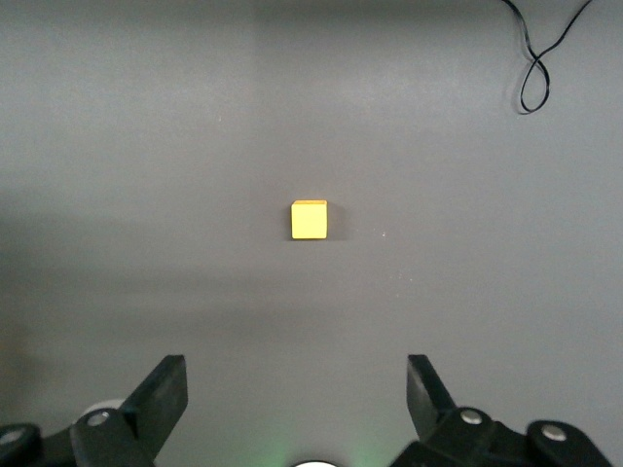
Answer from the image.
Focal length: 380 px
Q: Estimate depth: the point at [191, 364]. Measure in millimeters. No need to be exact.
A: about 660 mm
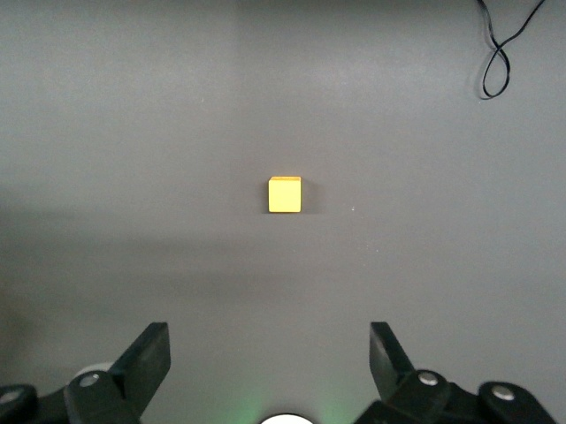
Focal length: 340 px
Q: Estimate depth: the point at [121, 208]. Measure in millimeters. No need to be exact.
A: about 606 mm
